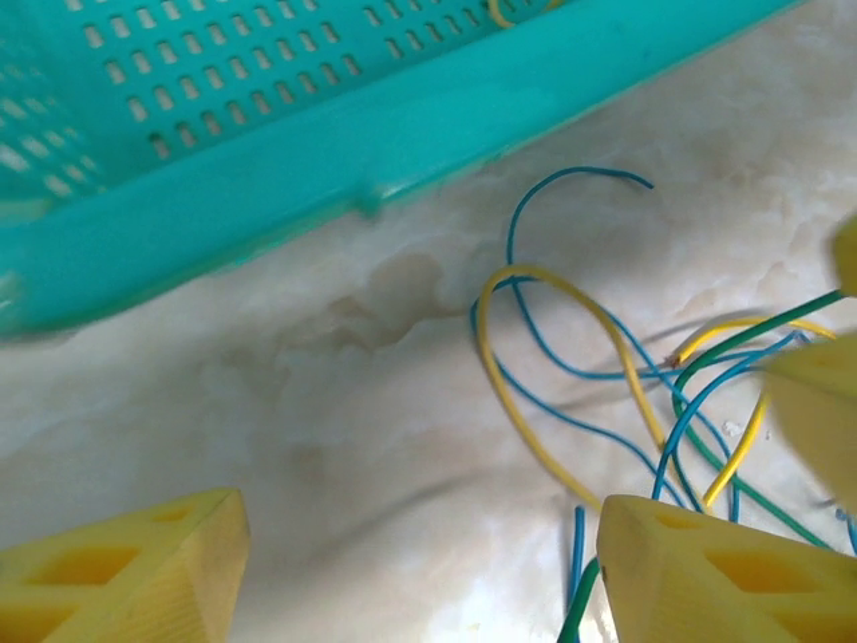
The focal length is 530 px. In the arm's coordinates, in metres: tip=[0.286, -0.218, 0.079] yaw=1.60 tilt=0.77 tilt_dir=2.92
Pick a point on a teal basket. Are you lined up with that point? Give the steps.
Teal basket: pixel (180, 134)
Spot straight below the gripper: (371, 502)
Gap right in the picture: about -0.067 m
Gap up in the picture: about 0.114 m
Picture right, in the arm's axes = (cos(yaw), sin(yaw)) = (cos(1.60), sin(1.60)) = (-0.029, 1.000)
Picture up, in the arm's axes = (-sin(yaw), cos(yaw)) = (-1.000, -0.029)
Move = gap right * picture right + gap up * picture up = -0.067 * (-0.029, 1.000) + 0.114 * (-1.000, -0.029) = (-0.112, -0.070) m
Goal = tip + move = (0.286, -0.218) + (-0.112, -0.070) = (0.174, -0.288) m
Distance to move = sqrt((-0.112)^2 + (-0.070)^2) = 0.132 m
Lined up (within 0.02 m)? 0.132 >= 0.02, so no
